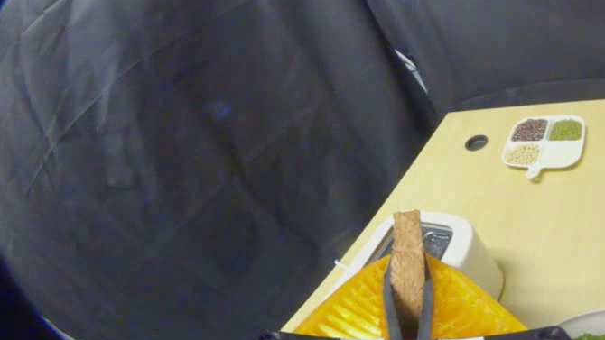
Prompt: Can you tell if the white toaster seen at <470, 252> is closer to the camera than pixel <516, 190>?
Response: yes

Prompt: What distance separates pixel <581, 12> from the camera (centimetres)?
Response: About 31.1 centimetres from the camera.

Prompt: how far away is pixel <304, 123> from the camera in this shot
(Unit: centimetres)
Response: About 77.5 centimetres from the camera.

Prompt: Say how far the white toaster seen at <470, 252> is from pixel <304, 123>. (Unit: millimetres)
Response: 613 millimetres or so.

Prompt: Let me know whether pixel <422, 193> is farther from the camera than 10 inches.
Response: yes

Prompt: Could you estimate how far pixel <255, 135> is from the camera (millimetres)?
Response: 732 millimetres from the camera.

